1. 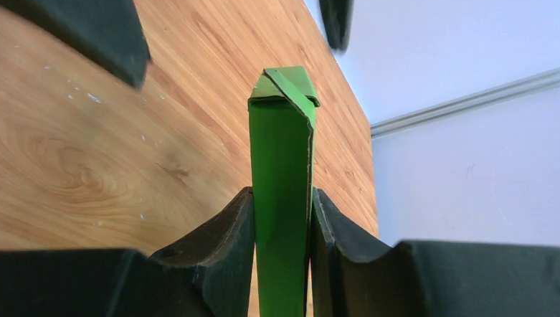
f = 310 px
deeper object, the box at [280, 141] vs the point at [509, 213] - The point at [509, 213]
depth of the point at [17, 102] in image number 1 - 0.152 m
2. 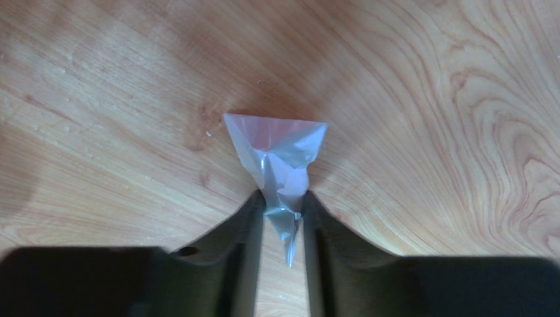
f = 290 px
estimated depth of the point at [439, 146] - 0.145 m
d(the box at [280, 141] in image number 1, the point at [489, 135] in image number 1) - 0.784 m
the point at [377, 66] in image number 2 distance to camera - 0.118 m
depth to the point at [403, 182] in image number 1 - 0.761 m
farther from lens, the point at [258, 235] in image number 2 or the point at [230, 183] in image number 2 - The point at [230, 183] in image number 2
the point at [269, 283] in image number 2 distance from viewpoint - 0.198 m
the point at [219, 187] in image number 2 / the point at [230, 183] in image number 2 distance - 0.006 m
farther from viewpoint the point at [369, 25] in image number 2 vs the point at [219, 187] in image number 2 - The point at [219, 187] in image number 2
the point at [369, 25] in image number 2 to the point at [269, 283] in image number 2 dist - 0.170 m
